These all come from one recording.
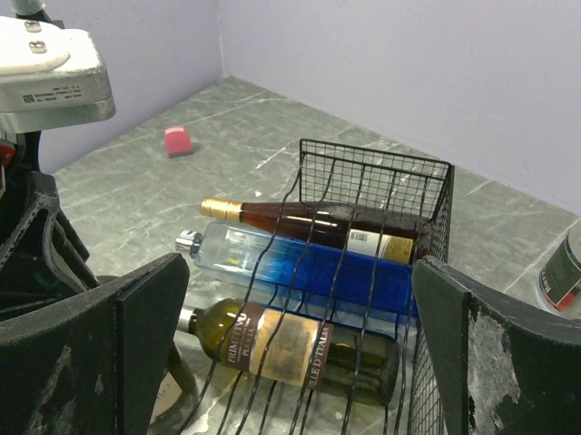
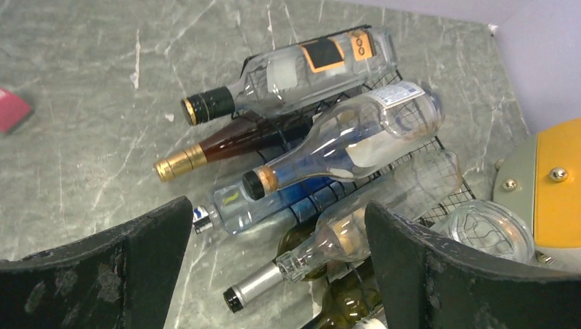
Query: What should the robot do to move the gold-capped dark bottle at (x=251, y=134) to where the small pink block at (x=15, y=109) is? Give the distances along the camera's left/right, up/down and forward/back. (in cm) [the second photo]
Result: 28.0 cm left; 2.5 cm up; 5.0 cm back.
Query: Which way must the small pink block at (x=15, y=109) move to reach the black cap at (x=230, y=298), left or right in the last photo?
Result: Right.
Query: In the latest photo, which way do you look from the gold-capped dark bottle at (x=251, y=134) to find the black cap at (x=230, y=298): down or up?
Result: Down.
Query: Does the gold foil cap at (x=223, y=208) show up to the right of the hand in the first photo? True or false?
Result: False.
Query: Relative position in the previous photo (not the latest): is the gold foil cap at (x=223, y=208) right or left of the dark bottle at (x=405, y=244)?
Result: Left.
